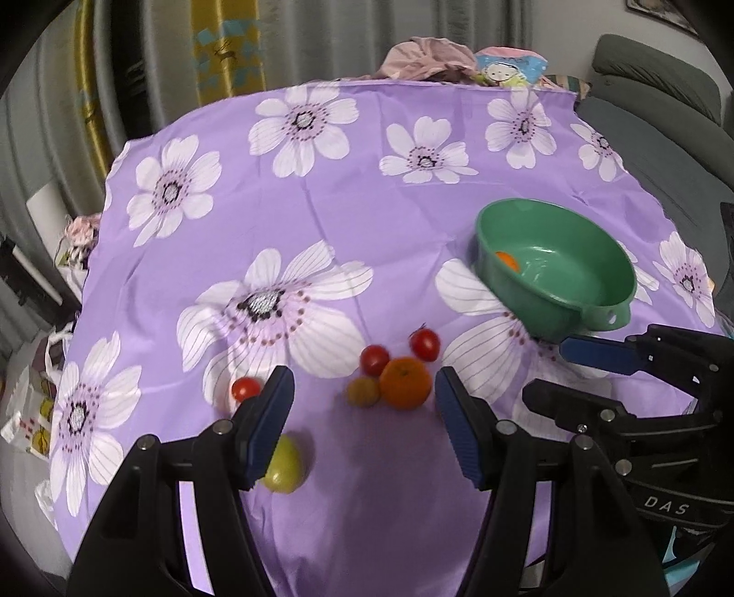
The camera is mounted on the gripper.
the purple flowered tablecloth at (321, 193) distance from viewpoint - 49.5 cm
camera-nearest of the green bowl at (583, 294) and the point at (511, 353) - The point at (511, 353)
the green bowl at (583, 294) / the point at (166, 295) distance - 56.2 cm
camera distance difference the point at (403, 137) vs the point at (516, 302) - 34.2 cm
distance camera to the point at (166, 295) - 32.0 cm
